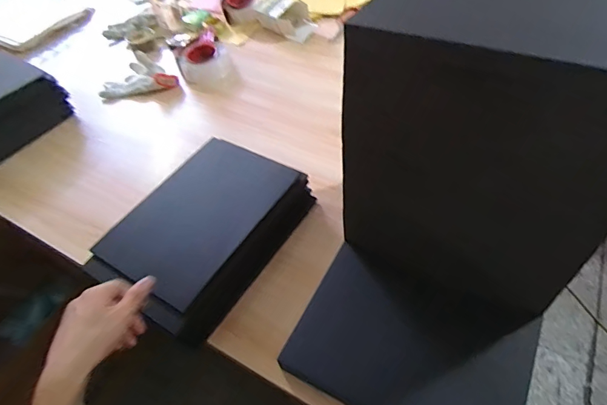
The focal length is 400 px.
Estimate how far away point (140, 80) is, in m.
0.97
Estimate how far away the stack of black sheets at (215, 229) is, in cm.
68.2
